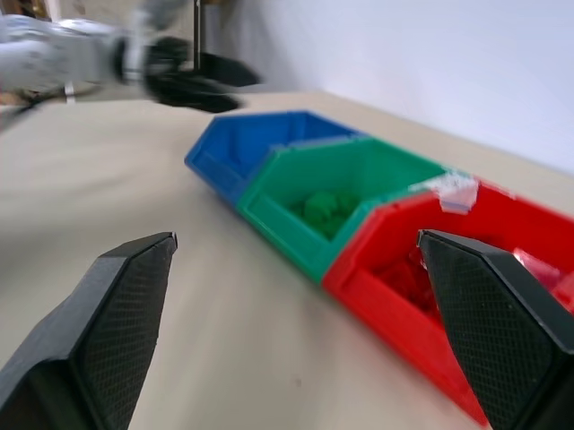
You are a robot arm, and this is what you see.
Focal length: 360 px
(1) Depth comparison between the red bin located at <404, 304> and the point at <536, 396>: which is farther?
Solution: The red bin located at <404, 304>, it's more distant.
(2) Pick the farther one: the point at <322, 265> or the point at <550, 345>.
Solution: The point at <322, 265>, by depth.
(3) depth of the point at <514, 365>
Give it in cm.
Solution: Roughly 6.3 cm from the viewpoint.
(4) Is the separation between the point at <470, 309> and the camera under 10 cm?
Solution: Yep
(5) How far is the point at <379, 402> from where the picture was taken, in cm?
Solution: Roughly 19.6 cm.
(6) Give me the depth of the point at <112, 338>. Give it in cm.
Solution: Approximately 6.3 cm.
